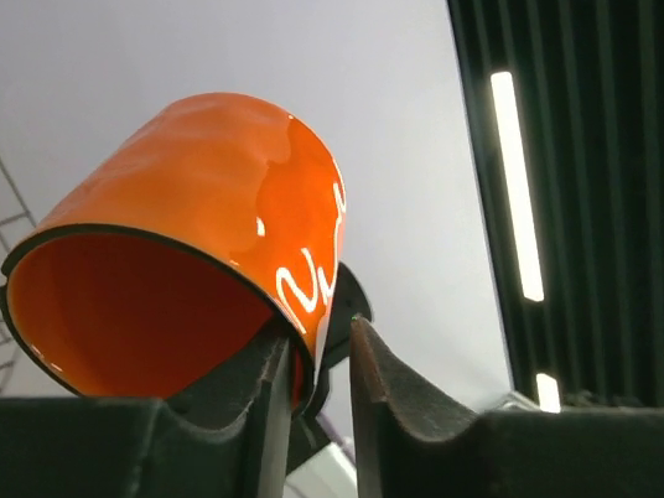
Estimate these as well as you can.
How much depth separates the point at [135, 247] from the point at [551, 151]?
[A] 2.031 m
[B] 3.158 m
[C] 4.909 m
A
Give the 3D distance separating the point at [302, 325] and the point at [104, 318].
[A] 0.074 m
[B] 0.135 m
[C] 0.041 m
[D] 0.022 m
A
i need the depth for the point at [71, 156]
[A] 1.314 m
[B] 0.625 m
B
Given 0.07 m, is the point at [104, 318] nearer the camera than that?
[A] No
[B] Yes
A
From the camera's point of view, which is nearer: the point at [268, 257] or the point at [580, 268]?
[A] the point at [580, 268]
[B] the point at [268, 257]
B
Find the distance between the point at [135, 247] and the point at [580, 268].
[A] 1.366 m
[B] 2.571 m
B
